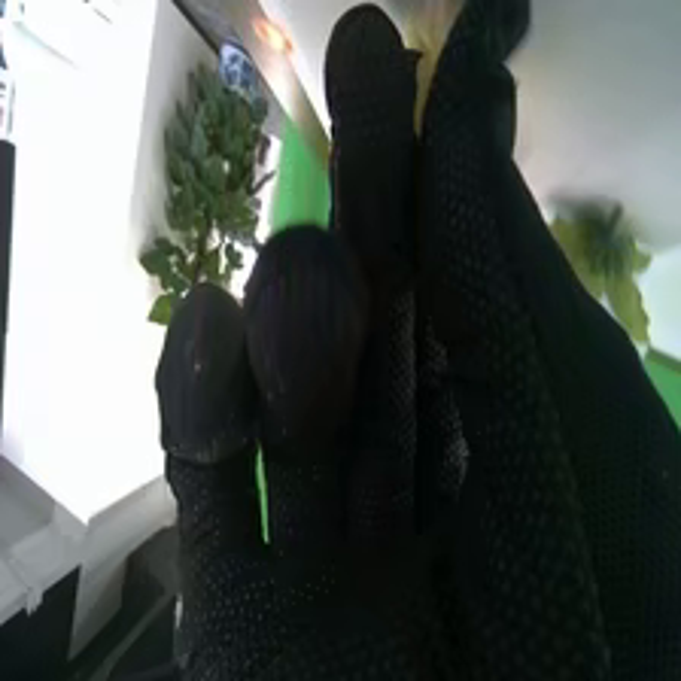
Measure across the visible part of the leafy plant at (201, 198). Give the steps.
Physical size ≈ 66.4 cm
Edges: (169, 192), (255, 208)
Size in pixels = √((255 − 169)² + (208 − 192)²) = 87 px
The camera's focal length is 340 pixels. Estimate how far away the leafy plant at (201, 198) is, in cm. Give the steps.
Distance from the camera = focal length × physical size / size in pixels = 340 × 66.4 / 87 = 259.5 cm
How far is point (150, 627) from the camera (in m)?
2.727
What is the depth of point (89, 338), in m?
2.567
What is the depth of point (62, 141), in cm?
221.3
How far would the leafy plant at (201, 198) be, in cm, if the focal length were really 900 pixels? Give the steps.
Distance from the camera = focal length × physical size / size in pixels = 900 × 66.4 / 87 = 686.9 cm
